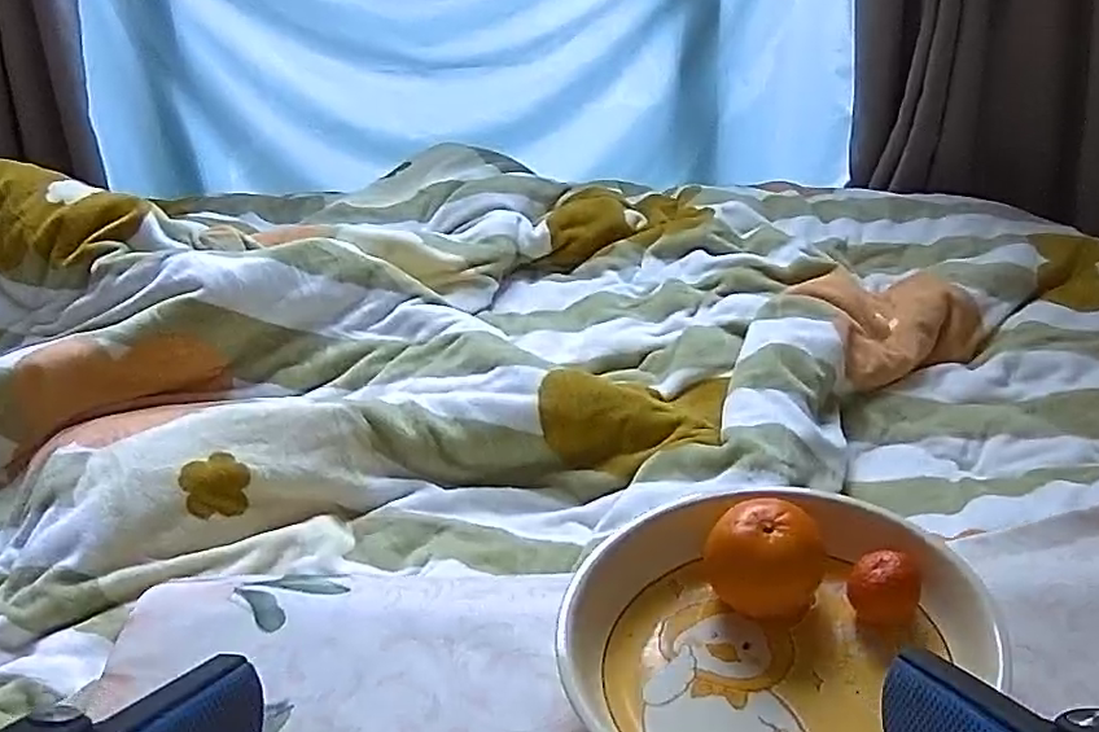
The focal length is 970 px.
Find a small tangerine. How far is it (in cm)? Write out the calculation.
Position in the image: (884, 584)
Opposite edges: (883, 548), (883, 630)
Size in the image = 630 - 548 = 82 px
Physical size ≈ 3.8 cm
Depth = focal length * physical size / size in the image = 970 * 3.8 / 82 = 45.0 cm
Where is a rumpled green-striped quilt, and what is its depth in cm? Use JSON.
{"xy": [314, 368], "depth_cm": 96.5}
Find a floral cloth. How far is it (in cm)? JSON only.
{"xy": [430, 705], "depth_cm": 41.6}
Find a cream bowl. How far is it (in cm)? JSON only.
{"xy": [968, 595], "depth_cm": 41.3}
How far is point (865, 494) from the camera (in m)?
0.808
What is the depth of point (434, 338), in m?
0.969
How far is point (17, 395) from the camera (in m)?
0.873
